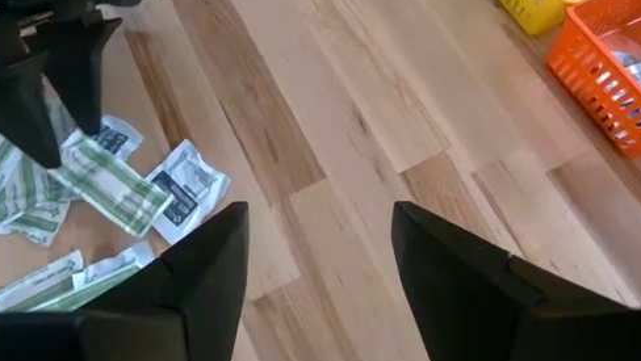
[request] If I wanted my jaws lined up with the thin green-striped packet at column 130, row 201, how far would I slide sideways? Give it in centimetres. Answer in JSON. Positive means right.
[reply] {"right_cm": -11.2}
[request] which way to nudge the arm for the narrow white-and-green strip packet at column 46, row 282, left or right
Answer in JSON.
[reply] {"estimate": "left"}
[request] How far is the narrow white-and-green strip packet at column 46, row 282 in front of your fingers, counting only the gripper's forward direction? Give it in centimetres. Answer in JSON.
[reply] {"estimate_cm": 12.0}
[request] How much further along its pointing direction must the tool tip go to reach the level of the thin green-striped packet at column 130, row 201? Give it in centimetres. Answer in JSON.
[reply] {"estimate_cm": 15.4}
[request] Find how much the narrow white-and-green strip packet at column 46, row 282 is above or below the end effector axis, per the wrist camera. Give it in centimetres. Answer in JSON. Positive means down.
[reply] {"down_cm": 11.7}
